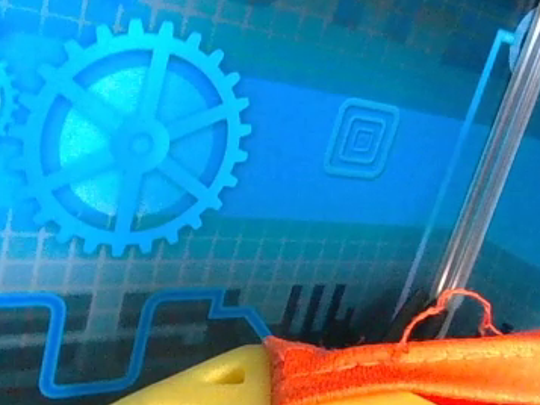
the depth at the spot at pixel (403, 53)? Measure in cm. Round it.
82
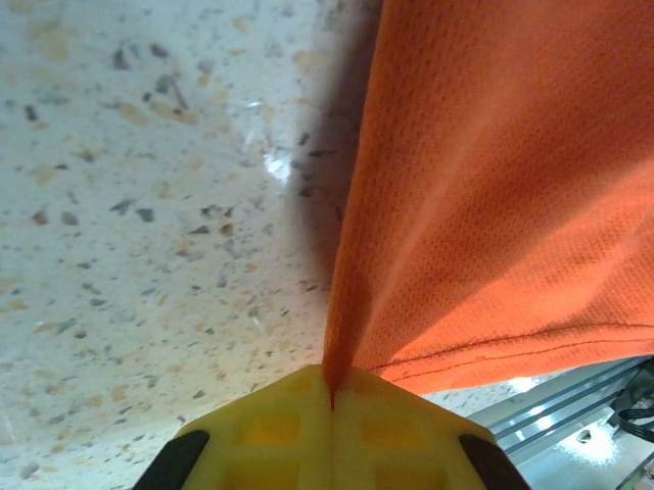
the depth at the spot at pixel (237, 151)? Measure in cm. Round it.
6
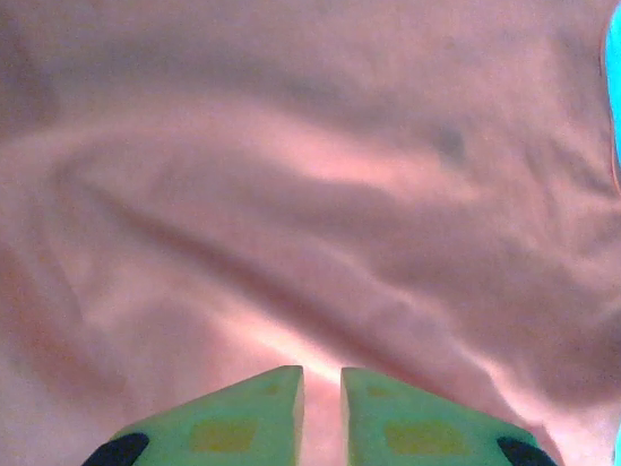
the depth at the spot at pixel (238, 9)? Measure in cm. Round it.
18
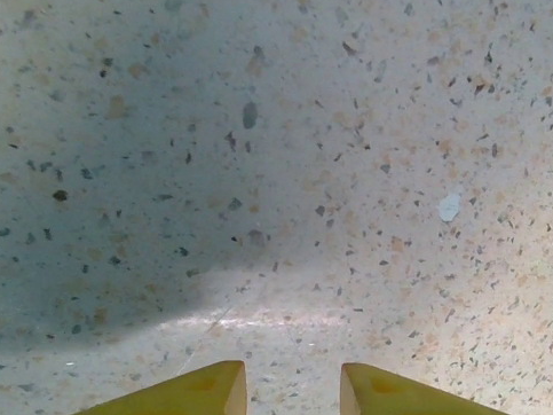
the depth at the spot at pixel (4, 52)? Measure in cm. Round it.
8
